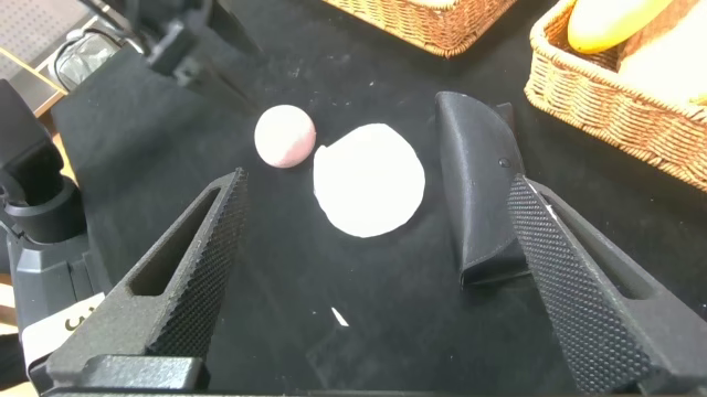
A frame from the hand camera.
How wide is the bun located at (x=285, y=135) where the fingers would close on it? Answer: The bun located at (x=285, y=135): about 66 mm.
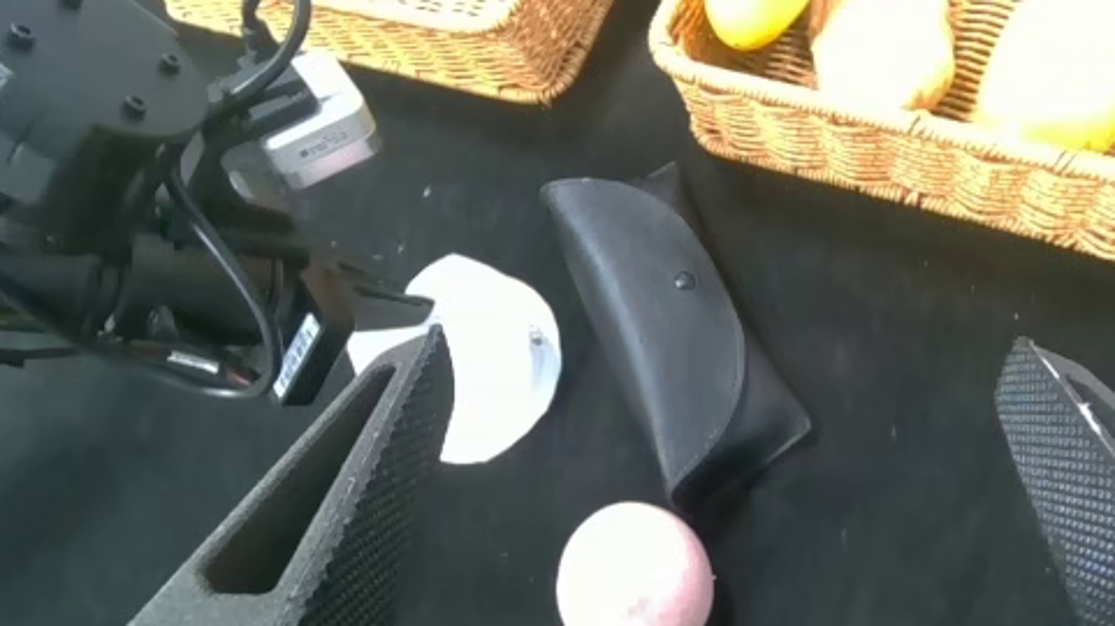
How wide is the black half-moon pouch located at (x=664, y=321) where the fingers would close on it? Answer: The black half-moon pouch located at (x=664, y=321): about 63 mm.
